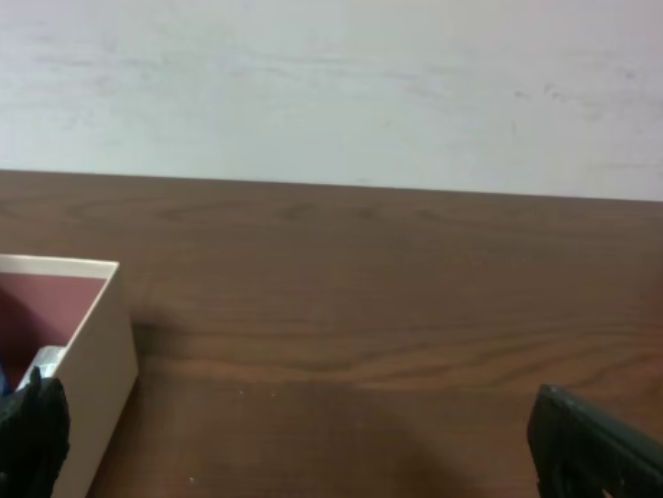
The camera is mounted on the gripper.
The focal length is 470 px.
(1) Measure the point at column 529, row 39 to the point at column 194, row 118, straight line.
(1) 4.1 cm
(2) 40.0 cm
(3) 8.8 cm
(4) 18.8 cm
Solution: (2)
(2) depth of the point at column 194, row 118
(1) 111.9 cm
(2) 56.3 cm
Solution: (2)
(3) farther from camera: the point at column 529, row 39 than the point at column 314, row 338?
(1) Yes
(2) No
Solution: (1)
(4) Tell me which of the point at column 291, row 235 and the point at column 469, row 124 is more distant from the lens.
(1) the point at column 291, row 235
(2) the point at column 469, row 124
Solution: (2)
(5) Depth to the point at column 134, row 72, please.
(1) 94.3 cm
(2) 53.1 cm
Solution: (2)
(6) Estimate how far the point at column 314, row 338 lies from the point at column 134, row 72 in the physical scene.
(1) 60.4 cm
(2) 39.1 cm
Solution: (2)
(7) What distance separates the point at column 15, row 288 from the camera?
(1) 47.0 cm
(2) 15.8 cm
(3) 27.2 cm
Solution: (3)
